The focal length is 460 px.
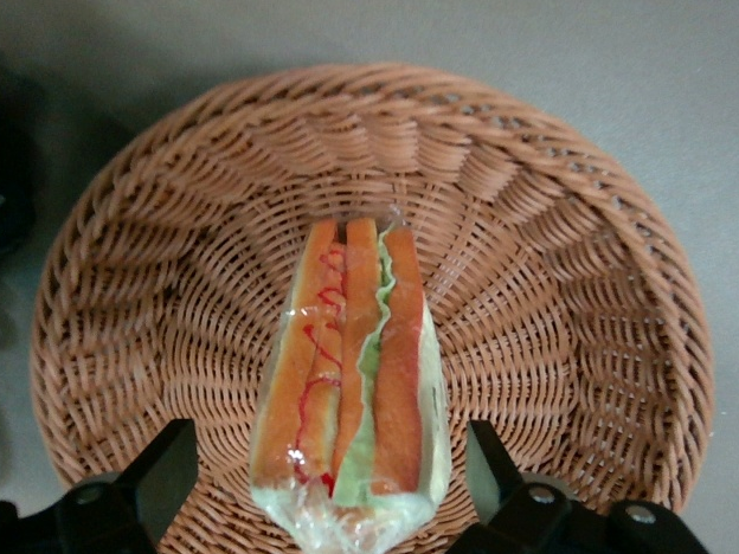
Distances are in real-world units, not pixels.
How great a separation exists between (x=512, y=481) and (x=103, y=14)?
0.826 ft

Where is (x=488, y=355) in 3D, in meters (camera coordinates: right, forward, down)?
(0.060, 0.230, 0.040)

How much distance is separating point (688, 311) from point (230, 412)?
22.0 cm

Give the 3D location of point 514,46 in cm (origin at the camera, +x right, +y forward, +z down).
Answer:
(6.5, 20.5, -10.3)

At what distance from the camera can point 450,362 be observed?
9.17 inches

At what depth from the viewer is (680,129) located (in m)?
0.21

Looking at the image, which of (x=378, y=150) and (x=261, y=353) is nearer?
(x=378, y=150)

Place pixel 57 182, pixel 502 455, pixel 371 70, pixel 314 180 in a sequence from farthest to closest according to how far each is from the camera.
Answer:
1. pixel 57 182
2. pixel 314 180
3. pixel 371 70
4. pixel 502 455

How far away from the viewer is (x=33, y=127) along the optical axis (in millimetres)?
226

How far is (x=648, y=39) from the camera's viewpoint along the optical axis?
20.1 centimetres

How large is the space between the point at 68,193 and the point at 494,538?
249 mm

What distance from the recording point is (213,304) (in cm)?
23.3

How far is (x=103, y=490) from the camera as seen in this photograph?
0.350 feet

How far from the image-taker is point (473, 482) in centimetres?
13.5

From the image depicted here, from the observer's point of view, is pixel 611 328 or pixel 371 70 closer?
pixel 371 70

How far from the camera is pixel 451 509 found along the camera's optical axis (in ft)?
0.84

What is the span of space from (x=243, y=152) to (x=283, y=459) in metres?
0.12

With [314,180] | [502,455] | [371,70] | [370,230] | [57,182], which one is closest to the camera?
[502,455]

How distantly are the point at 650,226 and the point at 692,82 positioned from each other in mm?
87

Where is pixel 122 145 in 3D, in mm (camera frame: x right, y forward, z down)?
(-122, 226, -65)

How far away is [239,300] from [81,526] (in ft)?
0.47

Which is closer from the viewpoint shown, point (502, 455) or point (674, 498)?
point (502, 455)

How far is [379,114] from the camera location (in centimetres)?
17.1
